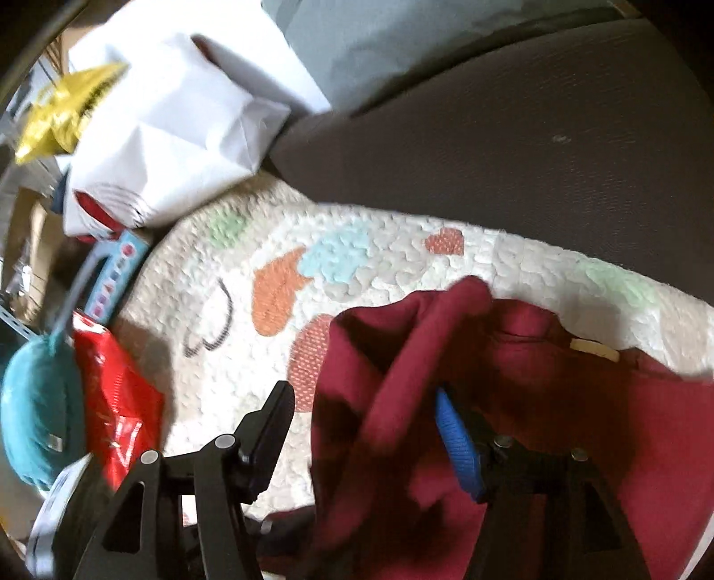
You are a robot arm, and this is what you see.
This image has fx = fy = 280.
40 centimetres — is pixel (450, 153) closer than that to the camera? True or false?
True.
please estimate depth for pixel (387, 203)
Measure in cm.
31.3 centimetres.
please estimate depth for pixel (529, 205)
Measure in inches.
7.9 inches.
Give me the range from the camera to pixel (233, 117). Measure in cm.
30.3 centimetres.
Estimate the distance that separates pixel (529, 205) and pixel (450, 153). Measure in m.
0.087 metres.
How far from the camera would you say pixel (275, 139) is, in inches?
14.6 inches.
